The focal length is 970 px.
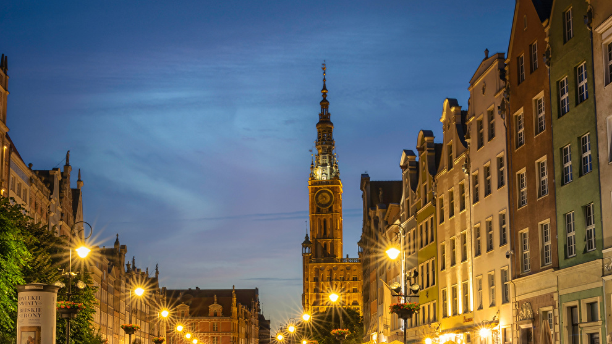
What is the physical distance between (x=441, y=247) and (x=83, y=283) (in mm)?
21984

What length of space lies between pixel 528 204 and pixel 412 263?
5.80 meters

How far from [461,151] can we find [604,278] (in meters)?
21.5

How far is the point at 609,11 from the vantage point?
35517 mm

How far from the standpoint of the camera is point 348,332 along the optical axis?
56750mm

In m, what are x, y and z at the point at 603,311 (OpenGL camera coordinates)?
(10.75, -5.06, -35.47)

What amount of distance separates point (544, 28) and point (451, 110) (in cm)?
1683

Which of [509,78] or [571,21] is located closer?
[571,21]

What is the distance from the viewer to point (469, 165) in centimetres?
5399

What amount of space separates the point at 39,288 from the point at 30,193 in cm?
4347

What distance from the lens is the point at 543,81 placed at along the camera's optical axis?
42.0 metres

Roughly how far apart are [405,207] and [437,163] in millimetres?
9046

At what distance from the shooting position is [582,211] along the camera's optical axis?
124 ft

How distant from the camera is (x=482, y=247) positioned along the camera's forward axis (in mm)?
51337

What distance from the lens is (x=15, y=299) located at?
36.8m

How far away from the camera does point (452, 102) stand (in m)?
58.5

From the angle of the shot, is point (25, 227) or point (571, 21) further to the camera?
point (25, 227)

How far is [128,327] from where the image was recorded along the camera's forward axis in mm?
52750

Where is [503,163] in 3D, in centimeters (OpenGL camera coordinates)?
(967, 42, -4785)

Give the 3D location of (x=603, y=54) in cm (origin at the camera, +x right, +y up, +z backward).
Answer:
(1093, 432, -3601)
